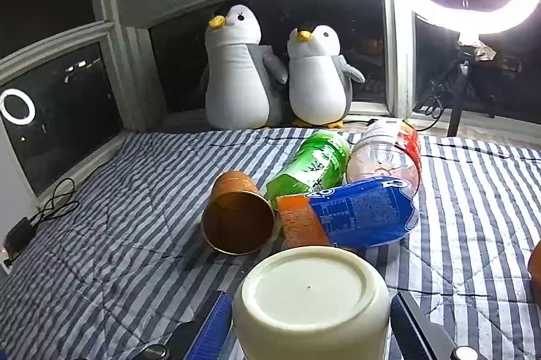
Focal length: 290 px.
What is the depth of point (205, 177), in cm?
43.7
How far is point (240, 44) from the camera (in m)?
0.477
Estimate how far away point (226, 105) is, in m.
0.543
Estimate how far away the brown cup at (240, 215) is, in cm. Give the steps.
True size ≈ 7.4 cm
Edges: (207, 203), (273, 227)
Size in pixels = √((273 - 207)² + (227 - 203)²) = 70 px
Distance from the camera = focal length · true size / size in pixels = 290 · 7.4 / 70 = 30.7 cm
